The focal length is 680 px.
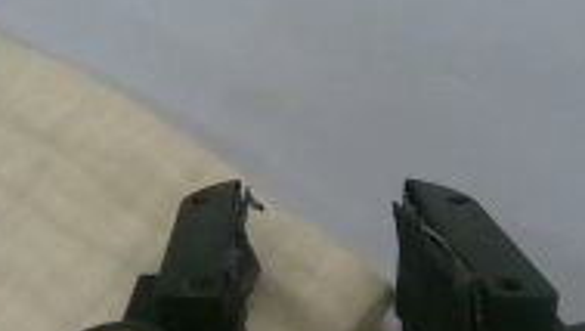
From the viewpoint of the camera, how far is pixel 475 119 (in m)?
0.15

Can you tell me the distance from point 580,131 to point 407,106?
0.04 m

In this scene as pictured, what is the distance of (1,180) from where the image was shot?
0.384ft

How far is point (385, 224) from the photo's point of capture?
0.439 ft

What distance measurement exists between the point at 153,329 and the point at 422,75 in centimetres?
10.1

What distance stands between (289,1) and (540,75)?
0.06 m

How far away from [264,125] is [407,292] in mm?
68

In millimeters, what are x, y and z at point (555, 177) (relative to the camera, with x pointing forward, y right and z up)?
(138, 53, -3)

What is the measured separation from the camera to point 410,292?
3.44 inches

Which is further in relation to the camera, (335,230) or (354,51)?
(354,51)

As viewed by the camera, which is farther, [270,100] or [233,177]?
[270,100]

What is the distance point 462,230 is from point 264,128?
71 millimetres

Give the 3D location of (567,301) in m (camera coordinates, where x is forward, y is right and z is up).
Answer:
(0.124, 0.050, -0.025)

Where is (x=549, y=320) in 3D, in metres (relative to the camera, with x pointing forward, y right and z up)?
(0.070, 0.027, -0.016)

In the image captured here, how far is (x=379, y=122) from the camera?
0.15m

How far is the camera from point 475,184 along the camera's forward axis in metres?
0.14

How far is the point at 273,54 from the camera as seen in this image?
0.516ft

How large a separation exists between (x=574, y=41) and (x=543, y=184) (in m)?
0.04

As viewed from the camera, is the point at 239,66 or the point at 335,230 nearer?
the point at 335,230

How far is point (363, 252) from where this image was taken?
131mm

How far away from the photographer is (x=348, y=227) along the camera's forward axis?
13.4 cm
